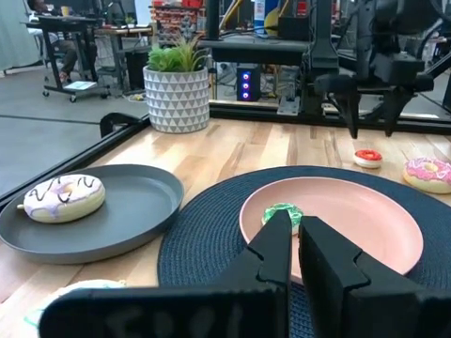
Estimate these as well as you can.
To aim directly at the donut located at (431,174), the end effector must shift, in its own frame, down.
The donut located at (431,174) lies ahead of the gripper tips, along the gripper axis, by 355 millimeters.
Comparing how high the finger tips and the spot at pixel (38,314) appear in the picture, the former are higher.
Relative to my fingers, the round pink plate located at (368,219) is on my right.
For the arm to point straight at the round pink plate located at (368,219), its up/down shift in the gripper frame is 129 millimeters down.
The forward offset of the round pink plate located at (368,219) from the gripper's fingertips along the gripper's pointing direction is 241 millimeters.
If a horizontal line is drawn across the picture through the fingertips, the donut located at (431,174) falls above it.
